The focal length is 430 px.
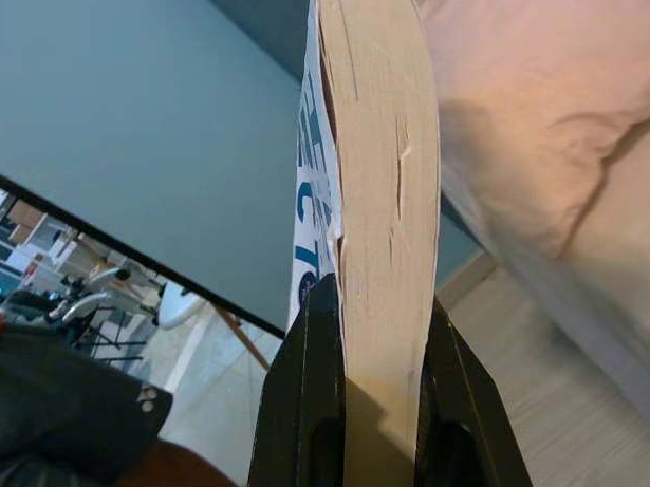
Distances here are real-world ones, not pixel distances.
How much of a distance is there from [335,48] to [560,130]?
324 millimetres

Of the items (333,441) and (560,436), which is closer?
(333,441)

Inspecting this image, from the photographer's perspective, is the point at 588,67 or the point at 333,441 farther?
the point at 588,67

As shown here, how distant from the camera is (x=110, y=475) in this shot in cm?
81.3

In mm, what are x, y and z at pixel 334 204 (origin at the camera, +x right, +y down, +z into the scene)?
(2, -6, 71)

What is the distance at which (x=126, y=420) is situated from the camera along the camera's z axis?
0.85 m

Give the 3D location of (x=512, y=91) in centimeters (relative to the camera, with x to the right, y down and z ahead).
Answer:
(15.2, -12.3, 34.3)

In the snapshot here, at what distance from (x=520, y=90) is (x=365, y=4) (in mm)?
320

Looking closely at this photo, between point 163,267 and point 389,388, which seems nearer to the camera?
point 389,388

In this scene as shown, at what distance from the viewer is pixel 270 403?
0.213ft

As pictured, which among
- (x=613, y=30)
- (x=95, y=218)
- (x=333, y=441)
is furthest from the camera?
(x=95, y=218)

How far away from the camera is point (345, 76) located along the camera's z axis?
6.9 cm

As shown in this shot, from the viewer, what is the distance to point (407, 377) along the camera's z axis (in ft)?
0.23

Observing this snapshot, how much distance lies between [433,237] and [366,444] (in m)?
0.04

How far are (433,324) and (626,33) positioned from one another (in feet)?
1.16

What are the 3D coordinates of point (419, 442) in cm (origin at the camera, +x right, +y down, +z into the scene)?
(1.5, 3.2, 7.0)

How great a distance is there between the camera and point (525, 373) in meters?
0.86

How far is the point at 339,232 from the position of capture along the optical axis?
68 mm

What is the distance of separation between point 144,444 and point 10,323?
34.8 cm

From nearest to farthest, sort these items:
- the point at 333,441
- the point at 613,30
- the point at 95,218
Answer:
the point at 333,441 → the point at 613,30 → the point at 95,218

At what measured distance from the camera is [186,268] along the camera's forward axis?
0.83 metres

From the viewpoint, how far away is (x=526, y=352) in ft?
2.88

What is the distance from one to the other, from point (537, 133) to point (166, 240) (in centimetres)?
65.8
